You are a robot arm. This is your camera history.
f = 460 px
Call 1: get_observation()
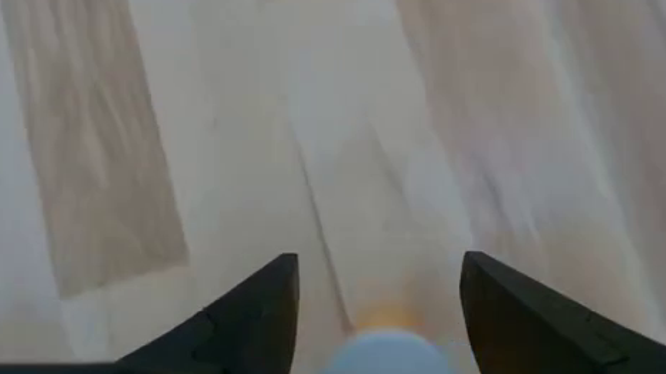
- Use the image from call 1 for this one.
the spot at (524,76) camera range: 144 millimeters
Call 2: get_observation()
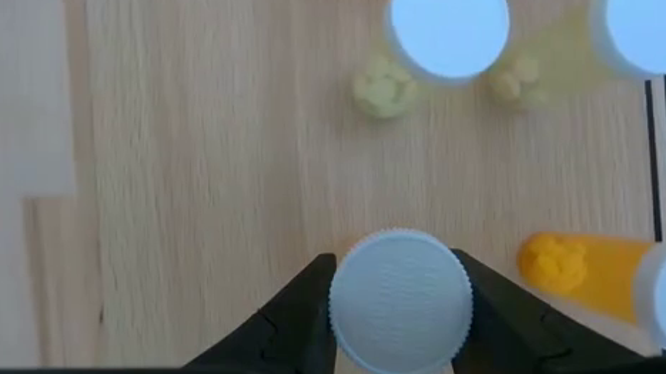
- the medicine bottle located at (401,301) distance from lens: 85 millimeters
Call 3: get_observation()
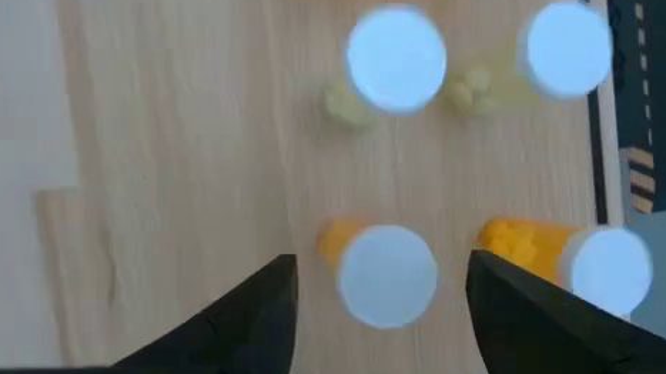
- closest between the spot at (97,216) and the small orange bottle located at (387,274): the small orange bottle located at (387,274)
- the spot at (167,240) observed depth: 167 millimeters
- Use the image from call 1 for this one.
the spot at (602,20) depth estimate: 143 millimeters
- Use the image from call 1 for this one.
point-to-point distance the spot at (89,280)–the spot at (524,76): 154 millimeters
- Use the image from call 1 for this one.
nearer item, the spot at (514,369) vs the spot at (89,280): the spot at (514,369)
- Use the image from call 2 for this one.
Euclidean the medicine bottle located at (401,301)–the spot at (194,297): 85 millimeters
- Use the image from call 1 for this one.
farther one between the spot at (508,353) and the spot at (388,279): the spot at (388,279)
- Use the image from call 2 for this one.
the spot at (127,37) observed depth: 147 millimeters
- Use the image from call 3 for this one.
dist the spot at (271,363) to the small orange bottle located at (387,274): 43 millimeters
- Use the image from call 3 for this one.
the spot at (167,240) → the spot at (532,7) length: 168 millimeters
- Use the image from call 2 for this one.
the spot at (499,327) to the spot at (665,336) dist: 57 millimeters
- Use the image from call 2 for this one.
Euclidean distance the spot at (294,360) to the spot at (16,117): 177 millimeters
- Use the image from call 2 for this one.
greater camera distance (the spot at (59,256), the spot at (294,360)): the spot at (59,256)
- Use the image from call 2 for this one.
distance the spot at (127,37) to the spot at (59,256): 93 millimeters
